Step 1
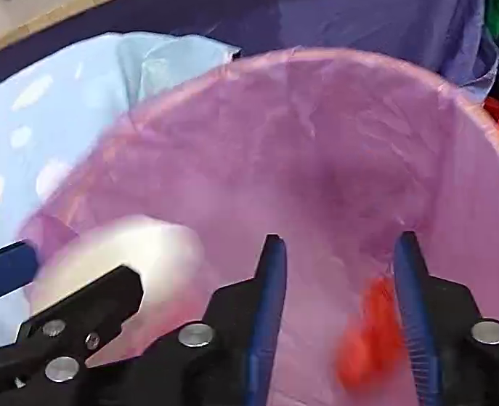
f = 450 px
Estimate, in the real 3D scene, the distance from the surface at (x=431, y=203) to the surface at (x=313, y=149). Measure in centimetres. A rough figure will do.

9 centimetres.

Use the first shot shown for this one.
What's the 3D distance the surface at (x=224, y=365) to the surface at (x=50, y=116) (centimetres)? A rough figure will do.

35 centimetres.

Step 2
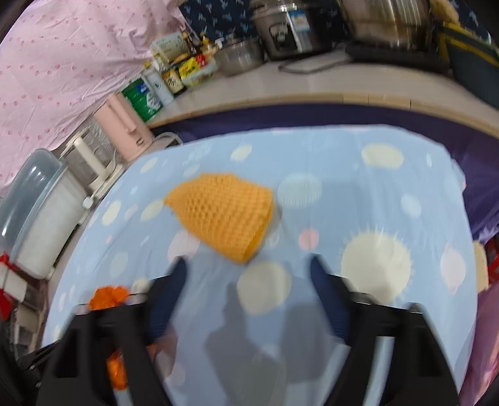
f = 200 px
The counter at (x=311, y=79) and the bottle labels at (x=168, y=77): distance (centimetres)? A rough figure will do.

68 centimetres.

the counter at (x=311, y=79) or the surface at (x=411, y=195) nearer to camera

The surface at (x=411, y=195).

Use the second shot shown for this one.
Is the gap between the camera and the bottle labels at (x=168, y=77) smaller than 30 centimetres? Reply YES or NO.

NO.

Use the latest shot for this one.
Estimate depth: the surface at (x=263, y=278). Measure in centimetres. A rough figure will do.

16 centimetres.

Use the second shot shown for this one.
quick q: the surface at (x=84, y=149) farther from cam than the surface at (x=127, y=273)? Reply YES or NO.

YES.

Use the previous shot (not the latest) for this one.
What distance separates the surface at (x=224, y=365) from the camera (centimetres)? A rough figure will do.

8 centimetres.

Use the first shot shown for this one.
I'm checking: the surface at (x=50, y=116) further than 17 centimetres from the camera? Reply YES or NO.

YES.

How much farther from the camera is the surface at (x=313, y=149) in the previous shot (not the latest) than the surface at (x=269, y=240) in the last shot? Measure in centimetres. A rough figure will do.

11 centimetres.

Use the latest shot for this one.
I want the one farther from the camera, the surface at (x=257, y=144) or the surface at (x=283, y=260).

The surface at (x=257, y=144).

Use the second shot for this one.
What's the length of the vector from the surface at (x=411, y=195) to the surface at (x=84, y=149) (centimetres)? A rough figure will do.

72 centimetres.

